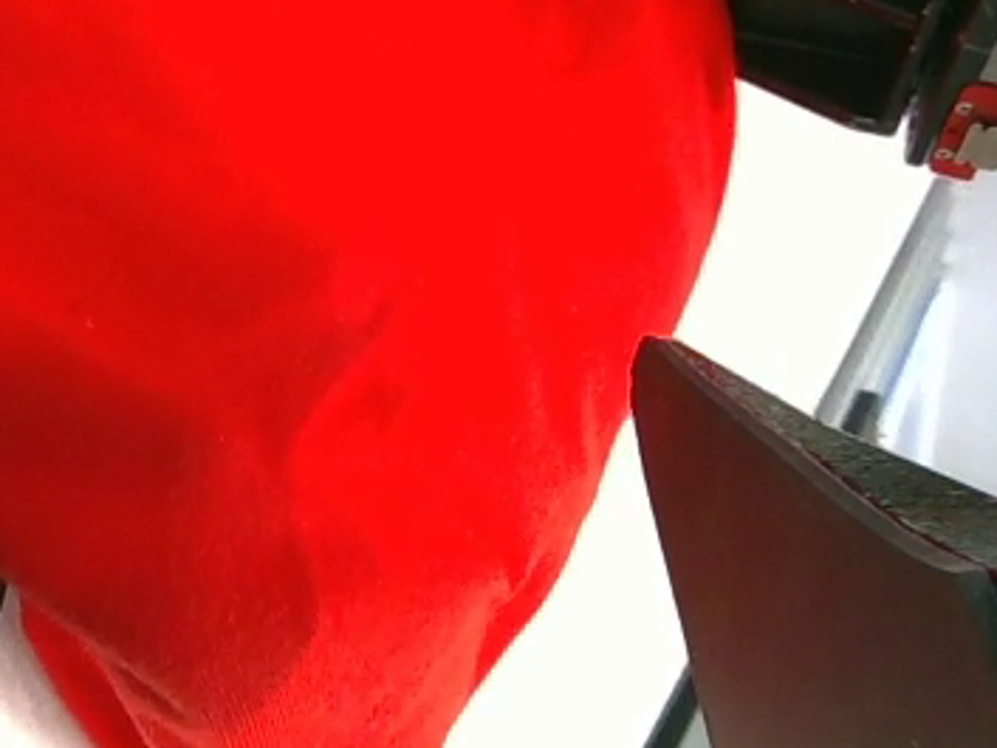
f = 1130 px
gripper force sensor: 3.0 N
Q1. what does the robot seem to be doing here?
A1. it looks like it's handling or moving in on a piece of red fabric.

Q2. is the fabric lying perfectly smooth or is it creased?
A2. creased, with some soft folds

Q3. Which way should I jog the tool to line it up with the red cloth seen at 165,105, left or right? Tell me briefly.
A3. Left, judging by the image.

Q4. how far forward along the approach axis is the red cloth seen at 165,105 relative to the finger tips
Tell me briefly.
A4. About 9 millimetres, forward only.

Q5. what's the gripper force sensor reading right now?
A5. 3.0 N

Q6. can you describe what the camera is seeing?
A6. a big piece of bright red fabric fills most of the left and middle of the view, very close to the camera. dark gripper parts show on the right side, and the background behind them is a bright, washed-out white.

